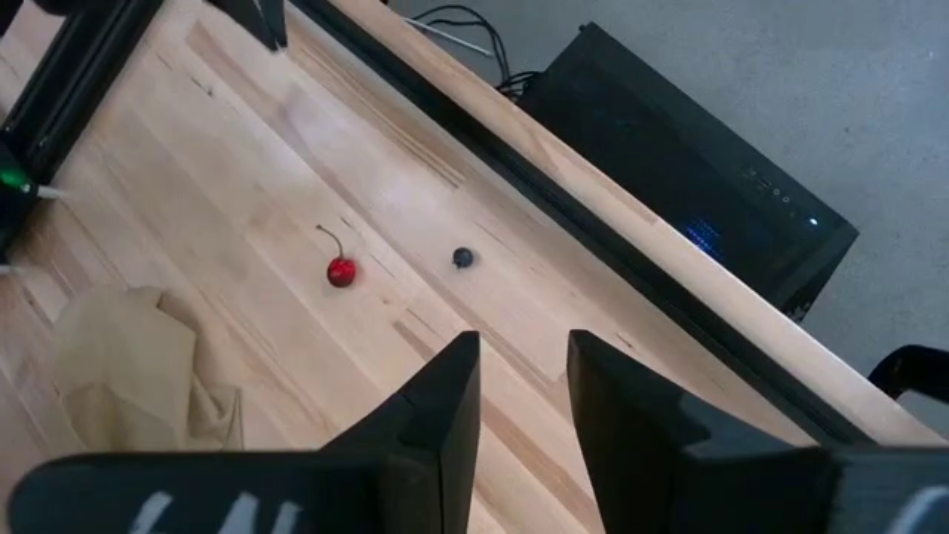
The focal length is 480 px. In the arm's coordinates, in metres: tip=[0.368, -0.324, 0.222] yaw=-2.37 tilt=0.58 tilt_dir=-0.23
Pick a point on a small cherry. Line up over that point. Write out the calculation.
Small cherry: pixel (341, 272)
Going straight down, the gripper lands at: (611, 335)
Error right in the picture: about -0.204 m
Error up in the picture: about 0.047 m
Picture right, in the arm's axes = (cos(yaw), sin(yaw)) = (cos(-2.37), sin(-2.37)) = (-0.717, -0.697)
Picture up, in the arm's axes = (-sin(yaw), cos(yaw)) = (0.697, -0.717)
Move = error right * picture right + error up * picture up = -0.204 * (-0.717, -0.697) + 0.047 * (0.697, -0.717) = (0.179, 0.108) m
Target = tip + move = (0.368, -0.324) + (0.179, 0.108) = (0.547, -0.216) m
Length of the move = sqrt(0.179^2 + 0.108^2) = 0.209 m
Lined up already (within 0.02 m)? 0.209 >= 0.02, so no
